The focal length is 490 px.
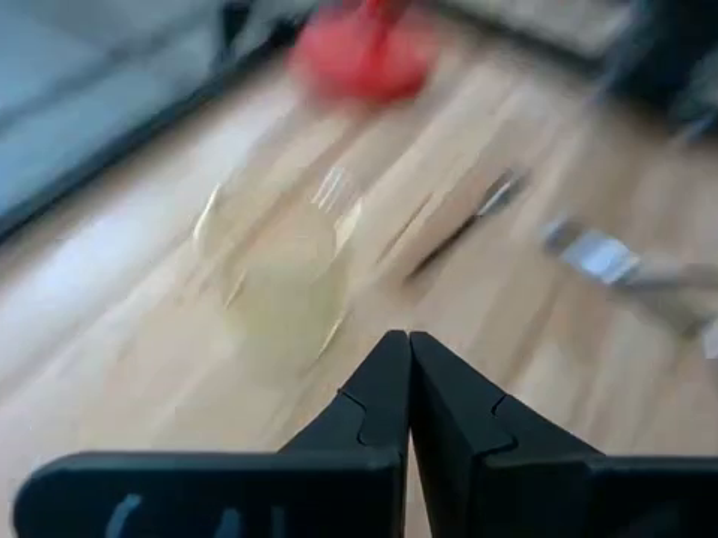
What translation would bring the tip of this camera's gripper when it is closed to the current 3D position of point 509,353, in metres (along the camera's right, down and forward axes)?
(0.094, 0.040, 0.231)

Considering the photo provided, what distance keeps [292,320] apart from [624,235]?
0.968ft

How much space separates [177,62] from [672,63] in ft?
6.40

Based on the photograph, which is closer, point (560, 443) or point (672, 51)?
point (560, 443)

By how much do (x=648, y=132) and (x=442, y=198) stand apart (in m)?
0.26

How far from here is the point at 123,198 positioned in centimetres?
39.3

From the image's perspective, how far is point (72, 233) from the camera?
1.209 ft

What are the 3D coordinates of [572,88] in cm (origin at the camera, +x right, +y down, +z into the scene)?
(24.0, -20.3, 53.8)

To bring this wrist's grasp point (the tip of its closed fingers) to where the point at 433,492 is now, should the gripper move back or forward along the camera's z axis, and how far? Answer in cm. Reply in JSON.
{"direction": "back", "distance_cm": 2.7}

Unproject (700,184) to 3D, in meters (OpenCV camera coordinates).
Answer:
(0.335, -0.083, 0.463)

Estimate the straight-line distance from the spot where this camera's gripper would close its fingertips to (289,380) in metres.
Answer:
0.22

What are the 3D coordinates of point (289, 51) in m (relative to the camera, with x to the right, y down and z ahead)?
(-0.076, -0.238, 0.532)

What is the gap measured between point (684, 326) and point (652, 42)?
304 mm

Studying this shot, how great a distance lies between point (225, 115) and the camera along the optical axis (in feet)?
1.51

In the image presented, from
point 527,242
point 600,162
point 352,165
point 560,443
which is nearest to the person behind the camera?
point 560,443

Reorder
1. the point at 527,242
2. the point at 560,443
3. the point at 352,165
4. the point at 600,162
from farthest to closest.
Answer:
the point at 600,162, the point at 352,165, the point at 527,242, the point at 560,443

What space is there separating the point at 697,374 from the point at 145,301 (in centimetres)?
39.8

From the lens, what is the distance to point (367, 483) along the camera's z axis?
0.04m

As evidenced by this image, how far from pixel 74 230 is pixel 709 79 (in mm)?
625

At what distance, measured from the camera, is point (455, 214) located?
41.3 centimetres

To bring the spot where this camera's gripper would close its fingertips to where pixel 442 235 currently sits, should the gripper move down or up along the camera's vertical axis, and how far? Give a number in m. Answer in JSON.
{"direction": "up", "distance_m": 0.048}

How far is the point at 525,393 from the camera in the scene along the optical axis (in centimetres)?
32.3

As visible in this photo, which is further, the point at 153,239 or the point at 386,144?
the point at 386,144

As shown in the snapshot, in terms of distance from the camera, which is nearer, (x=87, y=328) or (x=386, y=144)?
(x=87, y=328)

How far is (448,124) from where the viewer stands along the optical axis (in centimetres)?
48.3

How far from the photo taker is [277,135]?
0.45 metres

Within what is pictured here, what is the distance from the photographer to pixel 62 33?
80.13 inches
